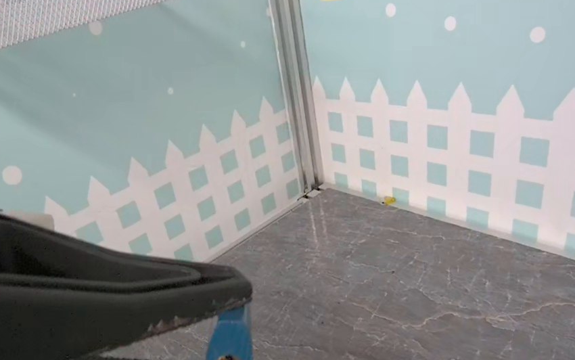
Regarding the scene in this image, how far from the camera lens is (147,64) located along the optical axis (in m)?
0.609

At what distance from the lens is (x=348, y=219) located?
0.673 metres

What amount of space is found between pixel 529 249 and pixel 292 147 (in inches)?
15.98

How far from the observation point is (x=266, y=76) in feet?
2.451

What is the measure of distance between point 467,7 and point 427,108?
4.82 inches

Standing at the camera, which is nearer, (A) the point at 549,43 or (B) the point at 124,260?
(B) the point at 124,260

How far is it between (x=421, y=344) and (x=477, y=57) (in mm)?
318

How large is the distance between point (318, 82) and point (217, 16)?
0.190m

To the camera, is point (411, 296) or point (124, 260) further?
point (411, 296)

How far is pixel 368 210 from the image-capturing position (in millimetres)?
682

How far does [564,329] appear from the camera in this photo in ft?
1.407

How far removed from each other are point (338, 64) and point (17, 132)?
1.484 ft

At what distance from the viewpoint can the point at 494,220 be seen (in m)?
0.618

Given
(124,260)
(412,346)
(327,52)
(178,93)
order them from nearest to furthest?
(124,260), (412,346), (178,93), (327,52)

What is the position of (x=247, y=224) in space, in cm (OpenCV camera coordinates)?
(-7.2, 7.3, 77.3)

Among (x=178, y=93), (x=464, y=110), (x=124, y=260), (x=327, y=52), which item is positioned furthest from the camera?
(x=327, y=52)

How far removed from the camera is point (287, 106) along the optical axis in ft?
2.587

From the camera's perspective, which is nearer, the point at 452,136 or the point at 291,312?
the point at 291,312

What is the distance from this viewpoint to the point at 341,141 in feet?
2.538

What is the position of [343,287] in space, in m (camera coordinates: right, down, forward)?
(0.064, 0.121, 0.534)

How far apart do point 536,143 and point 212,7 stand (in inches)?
17.50

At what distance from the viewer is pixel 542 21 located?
50.7cm

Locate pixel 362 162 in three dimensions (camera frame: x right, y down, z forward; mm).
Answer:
(118, -22, 754)
